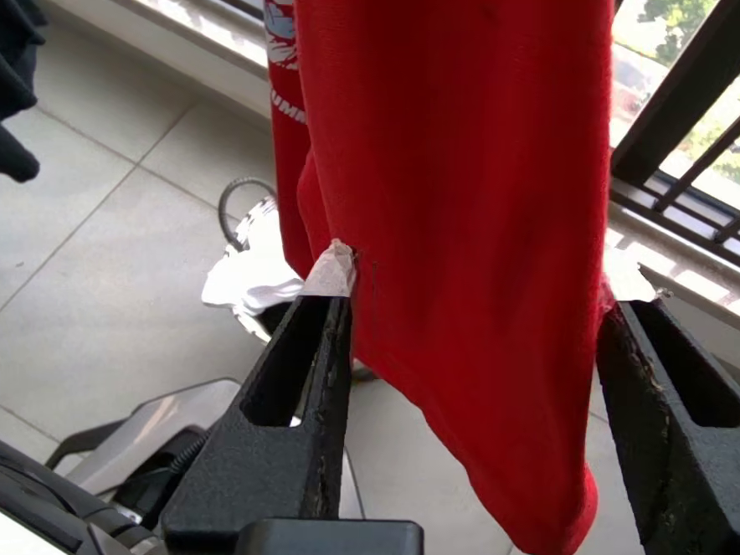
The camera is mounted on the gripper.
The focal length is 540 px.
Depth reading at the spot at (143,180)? 1.39 metres
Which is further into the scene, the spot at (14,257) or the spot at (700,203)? the spot at (14,257)
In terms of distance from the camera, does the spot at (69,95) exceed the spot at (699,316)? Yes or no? yes
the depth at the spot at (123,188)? 1.38 metres
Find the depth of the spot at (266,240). 0.98 metres
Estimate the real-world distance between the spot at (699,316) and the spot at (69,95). 1.60 metres
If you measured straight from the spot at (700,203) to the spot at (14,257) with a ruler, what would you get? 1.47 metres
